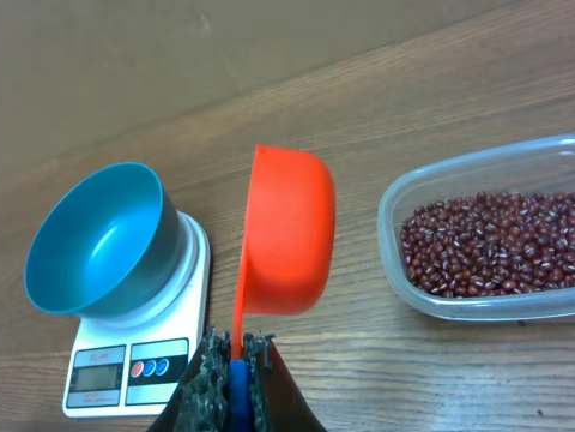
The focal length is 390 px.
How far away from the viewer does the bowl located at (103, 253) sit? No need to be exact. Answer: 44 cm
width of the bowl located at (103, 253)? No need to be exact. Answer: 16 cm
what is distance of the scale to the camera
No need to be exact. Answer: 38 cm
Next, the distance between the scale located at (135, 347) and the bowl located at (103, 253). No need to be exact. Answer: 12 cm
